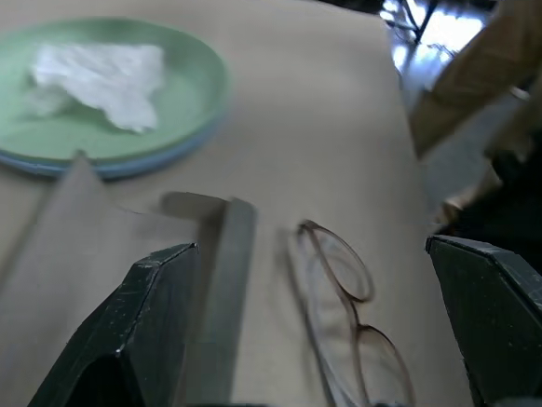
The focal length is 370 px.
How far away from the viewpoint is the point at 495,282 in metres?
0.074

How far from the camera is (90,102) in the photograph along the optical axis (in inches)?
11.07

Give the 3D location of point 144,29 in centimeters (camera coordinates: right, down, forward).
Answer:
(-11.7, -16.2, 34.3)

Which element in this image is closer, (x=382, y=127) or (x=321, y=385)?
(x=321, y=385)

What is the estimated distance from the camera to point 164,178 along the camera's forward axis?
25.2 cm

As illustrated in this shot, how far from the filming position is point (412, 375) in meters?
0.191

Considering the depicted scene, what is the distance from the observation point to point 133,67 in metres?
0.319

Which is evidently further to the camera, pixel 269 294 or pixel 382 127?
pixel 382 127

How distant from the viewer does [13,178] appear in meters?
0.238

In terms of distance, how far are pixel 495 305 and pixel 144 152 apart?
0.686ft

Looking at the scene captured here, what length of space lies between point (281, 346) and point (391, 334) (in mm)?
64

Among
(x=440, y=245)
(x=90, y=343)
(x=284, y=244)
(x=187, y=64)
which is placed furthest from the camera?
(x=187, y=64)

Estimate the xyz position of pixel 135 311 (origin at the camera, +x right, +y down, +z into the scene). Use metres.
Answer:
(-0.025, 0.020, 0.066)

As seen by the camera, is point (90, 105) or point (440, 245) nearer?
point (440, 245)

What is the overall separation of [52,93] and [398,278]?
0.947 ft

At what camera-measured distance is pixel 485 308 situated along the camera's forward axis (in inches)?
3.03

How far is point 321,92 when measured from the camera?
357 mm

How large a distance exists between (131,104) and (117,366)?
268 millimetres

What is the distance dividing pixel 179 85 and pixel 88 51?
0.083 metres

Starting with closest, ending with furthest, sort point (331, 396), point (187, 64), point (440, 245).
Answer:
point (440, 245), point (331, 396), point (187, 64)

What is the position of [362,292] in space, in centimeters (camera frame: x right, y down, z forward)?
(5.4, 5.3, 21.6)

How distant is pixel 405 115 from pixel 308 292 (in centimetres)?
22.5

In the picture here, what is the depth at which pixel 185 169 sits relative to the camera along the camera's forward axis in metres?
0.261
